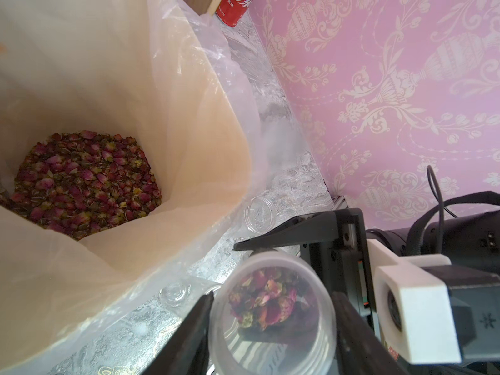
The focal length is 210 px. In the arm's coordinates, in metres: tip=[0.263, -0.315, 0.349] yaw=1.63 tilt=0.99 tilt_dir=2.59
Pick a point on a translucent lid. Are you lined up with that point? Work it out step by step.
Translucent lid: at (273, 327)
Going straight down, the gripper lands at: (274, 303)
Gap right in the image ≈ -0.003 m
Gap up in the image ≈ -0.009 m
Image right, in the arm's axes = (cos(yaw), sin(yaw)) = (cos(1.63), sin(1.63)) = (-0.059, 0.998)
Image up, in the arm's axes = (-sin(yaw), cos(yaw)) = (-0.998, -0.059)
Move = gap right · image right + gap up · image up = -0.003 · (-0.059, 0.998) + (-0.009) · (-0.998, -0.059) = (0.009, -0.002) m
Target = tip + move = (0.263, -0.315) + (0.009, -0.002) = (0.272, -0.317) m
Distance to move = √(0.009² + (-0.002)²) = 0.009 m
Lined up (within 0.02 m)? 0.009 < 0.02, so yes
